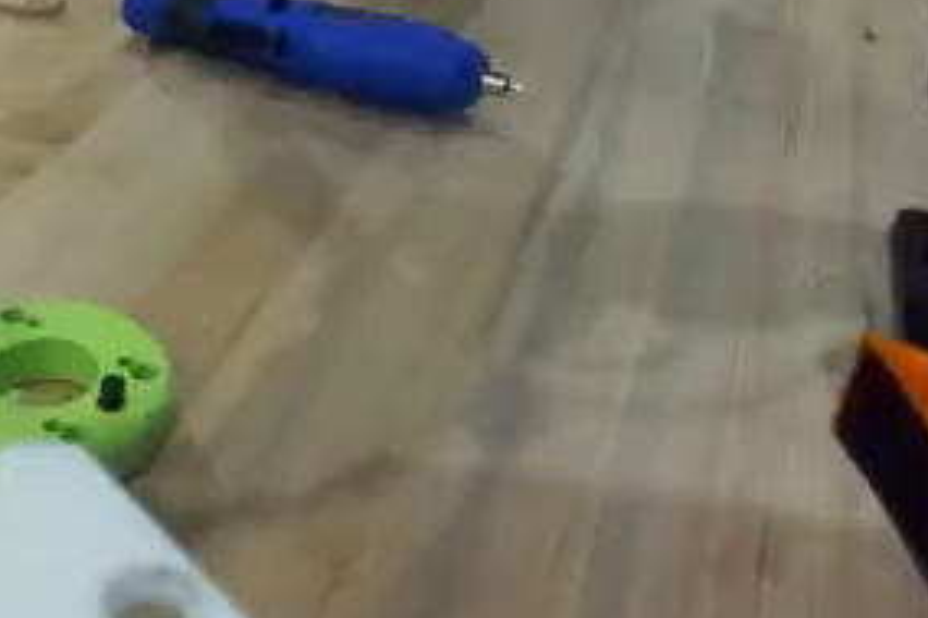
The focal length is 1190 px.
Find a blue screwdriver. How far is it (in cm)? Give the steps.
Position in the image: (308, 40)
Edges: (306, 87), (327, 5)
Size in the image = √((327 - 306)² + (87 - 5)²) = 85 px
Physical size ≈ 4.4 cm
Distance = focal length × physical size / size in the image = 1190 × 4.4 / 85 = 61.6 cm
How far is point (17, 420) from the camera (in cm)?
38.6
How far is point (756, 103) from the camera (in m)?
0.670
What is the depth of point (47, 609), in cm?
13.2
